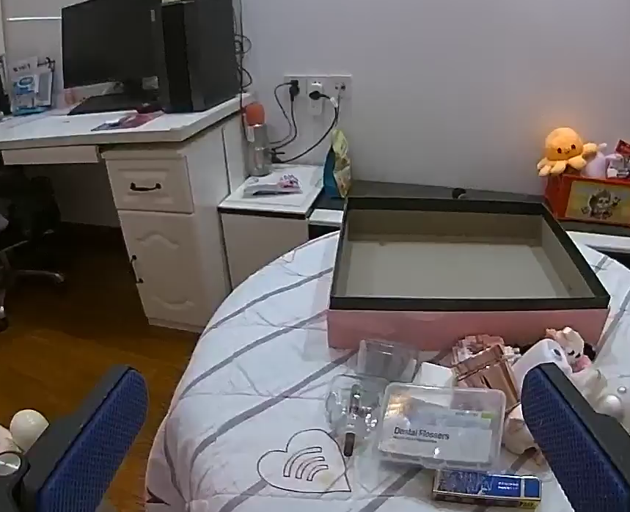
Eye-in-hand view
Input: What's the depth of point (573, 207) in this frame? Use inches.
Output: 50.8 in
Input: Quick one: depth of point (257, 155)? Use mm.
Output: 1576 mm
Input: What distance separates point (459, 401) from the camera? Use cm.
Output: 29.6 cm
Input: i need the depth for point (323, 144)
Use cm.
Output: 161.8 cm
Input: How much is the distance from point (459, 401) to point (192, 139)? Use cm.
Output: 113.5 cm
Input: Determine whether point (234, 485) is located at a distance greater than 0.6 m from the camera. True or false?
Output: false
